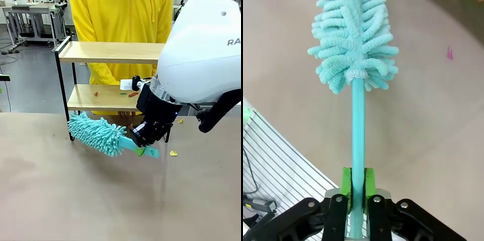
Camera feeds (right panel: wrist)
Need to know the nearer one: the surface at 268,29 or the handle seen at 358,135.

The handle seen at 358,135.

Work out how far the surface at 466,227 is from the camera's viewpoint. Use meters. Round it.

0.31 m.

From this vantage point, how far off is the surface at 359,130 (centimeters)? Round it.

13 cm.

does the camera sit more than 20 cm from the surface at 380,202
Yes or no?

No.

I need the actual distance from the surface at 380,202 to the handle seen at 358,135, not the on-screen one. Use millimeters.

47 mm.

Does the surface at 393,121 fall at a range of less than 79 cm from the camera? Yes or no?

Yes.

